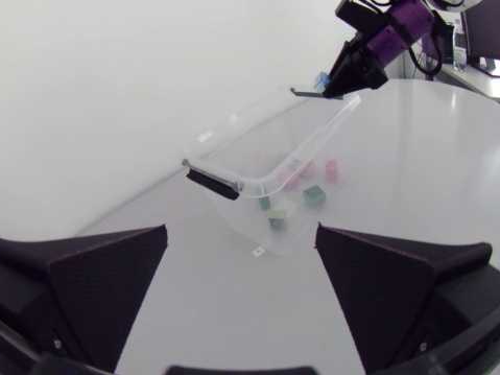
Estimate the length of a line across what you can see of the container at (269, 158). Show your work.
True span ~ 23.4 cm
Edge pixels: (248, 105), (328, 203)
Span in the image = sqrt((328 - 248)**2 + (203 - 105)**2) = 127 px
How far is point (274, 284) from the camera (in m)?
0.32
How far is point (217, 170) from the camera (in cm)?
28.2
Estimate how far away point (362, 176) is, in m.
0.44
